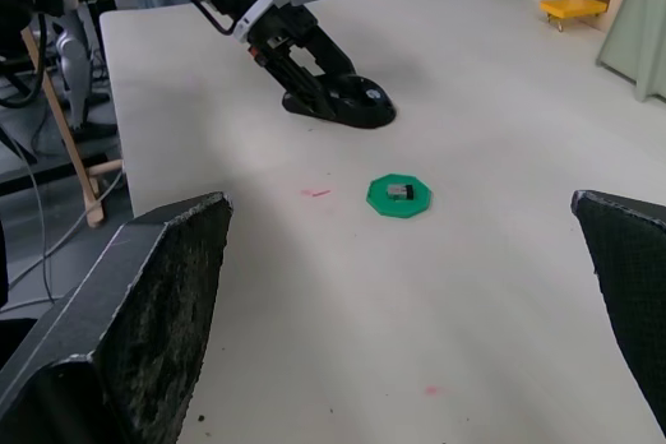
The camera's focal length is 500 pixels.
(1) Before the grasp: does the green octagonal disc fit within a 3 centimeters grip aperture? True or false?
Solution: False.
(2) What's the range from the camera to the green octagonal disc (centimeters)?
Solution: About 36.6 centimeters.
